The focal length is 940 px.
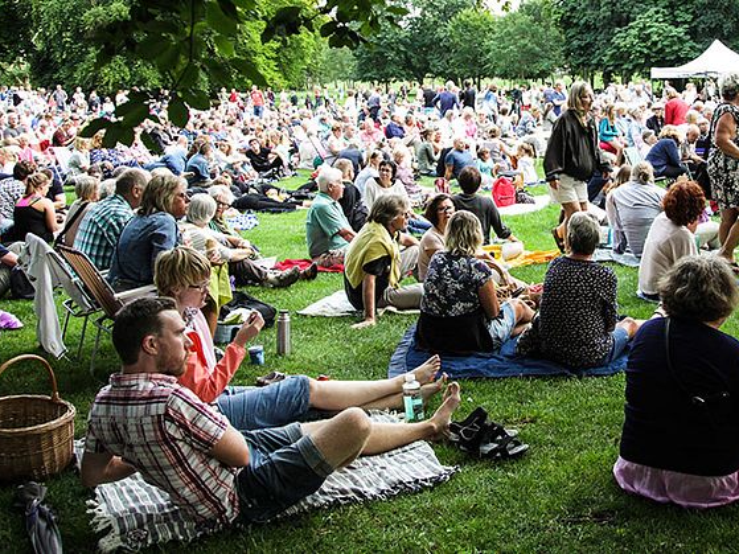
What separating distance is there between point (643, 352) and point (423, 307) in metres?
2.52

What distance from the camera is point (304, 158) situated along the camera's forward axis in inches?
779

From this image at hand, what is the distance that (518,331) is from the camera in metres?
6.88

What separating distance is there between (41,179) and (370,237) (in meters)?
4.16

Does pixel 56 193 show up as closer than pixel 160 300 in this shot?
No

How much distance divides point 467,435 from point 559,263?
149cm

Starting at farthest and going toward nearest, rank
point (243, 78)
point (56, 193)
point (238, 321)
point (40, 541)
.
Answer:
point (56, 193) > point (238, 321) > point (40, 541) > point (243, 78)

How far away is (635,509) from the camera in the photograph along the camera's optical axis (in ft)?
13.5

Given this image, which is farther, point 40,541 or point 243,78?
point 40,541

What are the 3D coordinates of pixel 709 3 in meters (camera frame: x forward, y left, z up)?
(39.02, -14.17, 11.41)

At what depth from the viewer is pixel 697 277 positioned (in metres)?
4.01

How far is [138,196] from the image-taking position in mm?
7088

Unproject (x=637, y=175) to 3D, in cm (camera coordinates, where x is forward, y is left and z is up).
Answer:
(914, -262, 99)

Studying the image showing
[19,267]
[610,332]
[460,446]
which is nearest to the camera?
[460,446]

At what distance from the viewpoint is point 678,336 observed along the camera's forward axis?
3988mm

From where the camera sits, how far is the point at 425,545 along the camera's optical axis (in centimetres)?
394

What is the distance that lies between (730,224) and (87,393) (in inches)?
227

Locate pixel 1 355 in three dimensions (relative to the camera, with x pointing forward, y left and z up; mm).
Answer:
(7065, 2759, -586)

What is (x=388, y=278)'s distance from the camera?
25.7 feet

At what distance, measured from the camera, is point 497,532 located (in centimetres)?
403

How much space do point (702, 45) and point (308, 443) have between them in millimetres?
38977

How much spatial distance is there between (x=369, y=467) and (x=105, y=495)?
4.14 feet

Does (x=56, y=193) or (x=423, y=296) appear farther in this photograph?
(x=56, y=193)
